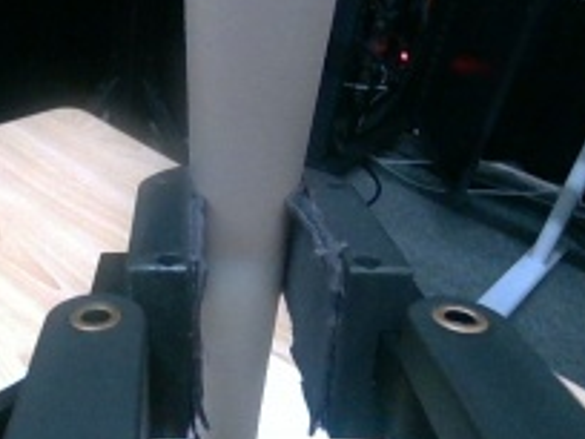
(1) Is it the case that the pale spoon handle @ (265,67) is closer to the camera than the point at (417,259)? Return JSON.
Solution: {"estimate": true}
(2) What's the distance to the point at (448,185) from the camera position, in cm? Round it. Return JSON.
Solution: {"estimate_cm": 190}
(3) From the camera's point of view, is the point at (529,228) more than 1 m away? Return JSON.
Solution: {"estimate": true}
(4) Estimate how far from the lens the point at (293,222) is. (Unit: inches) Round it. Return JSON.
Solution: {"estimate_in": 4}
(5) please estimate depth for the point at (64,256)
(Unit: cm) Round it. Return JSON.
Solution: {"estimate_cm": 43}
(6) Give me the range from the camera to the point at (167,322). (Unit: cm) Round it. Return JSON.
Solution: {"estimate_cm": 8}
